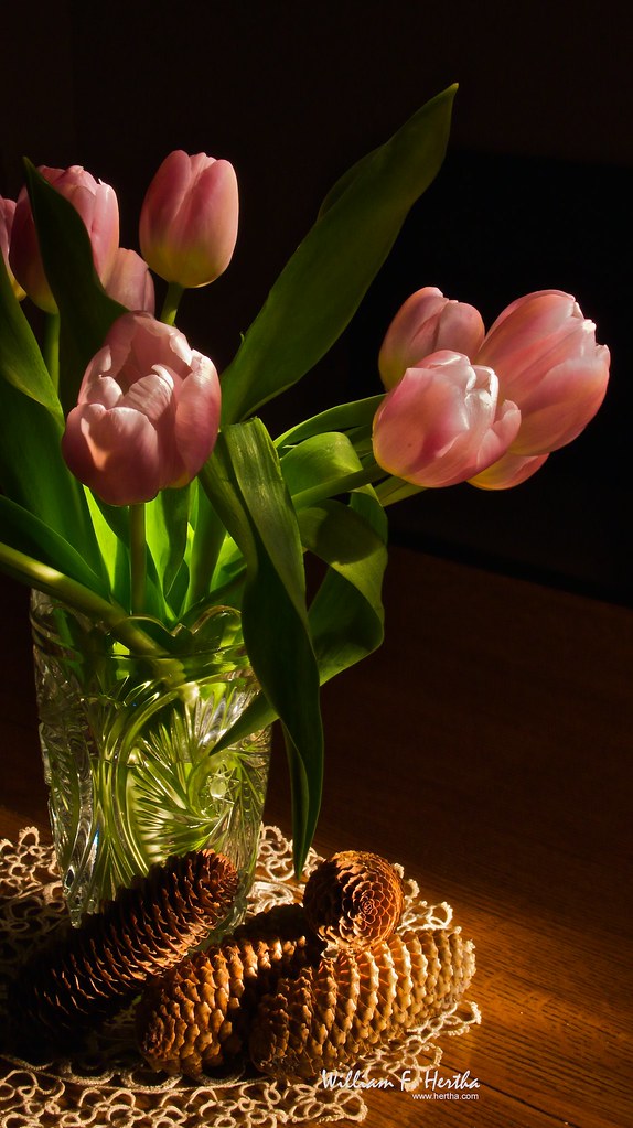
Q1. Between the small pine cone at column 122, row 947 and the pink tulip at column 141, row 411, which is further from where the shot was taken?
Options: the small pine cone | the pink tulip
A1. the small pine cone

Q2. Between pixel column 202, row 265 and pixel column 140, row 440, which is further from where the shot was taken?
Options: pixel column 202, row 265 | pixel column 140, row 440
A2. pixel column 202, row 265

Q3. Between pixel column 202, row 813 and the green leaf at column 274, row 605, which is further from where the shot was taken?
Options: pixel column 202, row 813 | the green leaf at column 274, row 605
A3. pixel column 202, row 813

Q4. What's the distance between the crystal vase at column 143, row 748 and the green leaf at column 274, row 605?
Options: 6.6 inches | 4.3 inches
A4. 6.6 inches

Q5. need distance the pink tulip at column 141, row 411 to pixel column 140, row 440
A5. 0.5 inches

